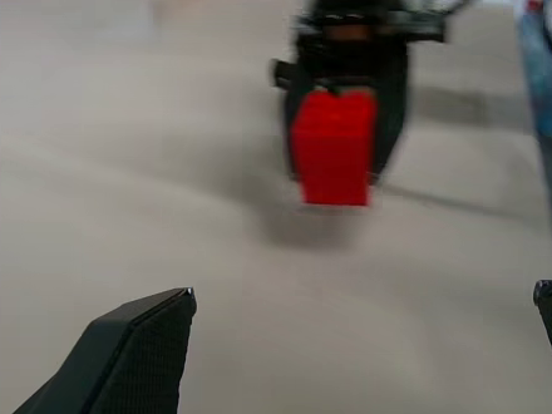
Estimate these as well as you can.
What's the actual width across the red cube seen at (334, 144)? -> about 0.031 meters
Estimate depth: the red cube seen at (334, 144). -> about 0.193 meters
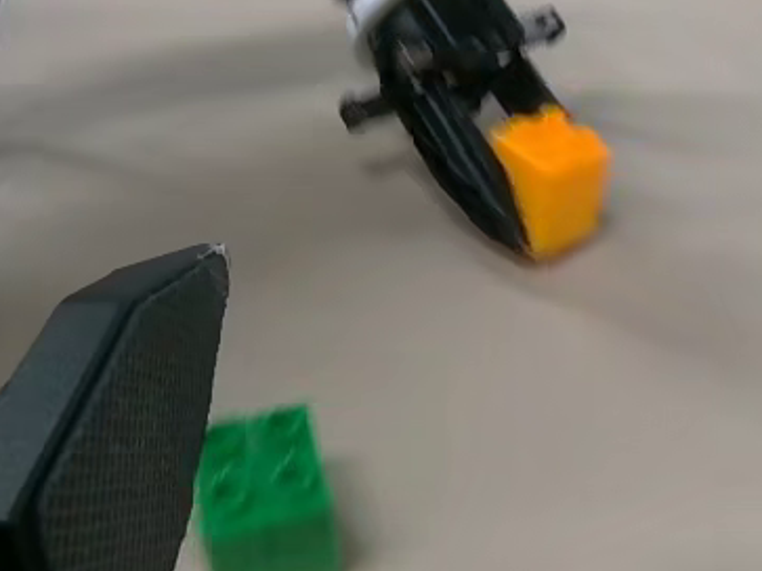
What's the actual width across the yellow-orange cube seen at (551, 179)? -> about 0.035 meters
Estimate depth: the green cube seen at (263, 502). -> about 0.187 meters
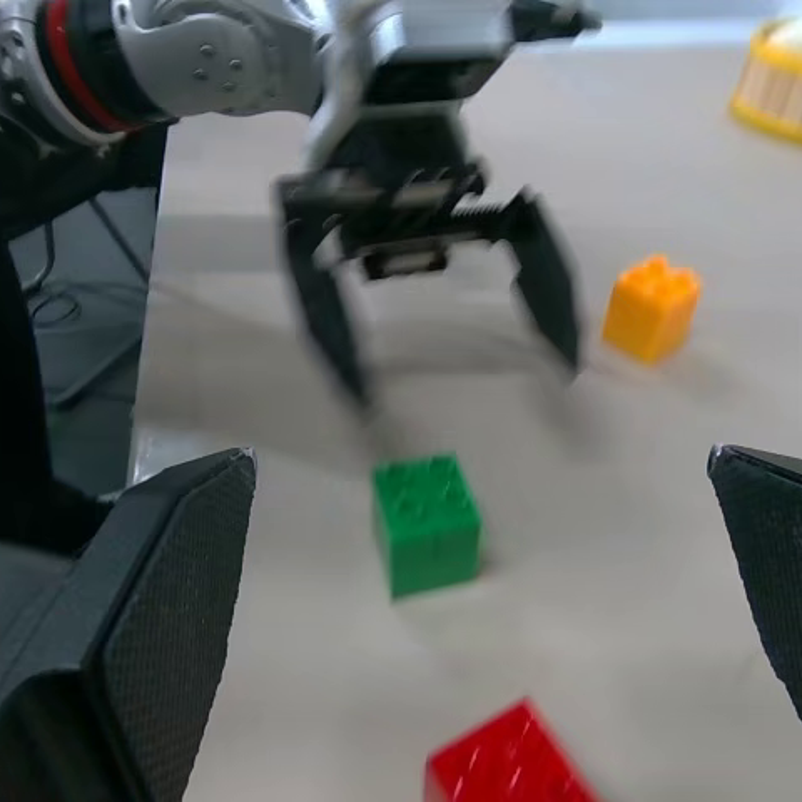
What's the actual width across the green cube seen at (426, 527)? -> about 0.031 meters
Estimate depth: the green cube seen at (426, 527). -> about 0.206 meters
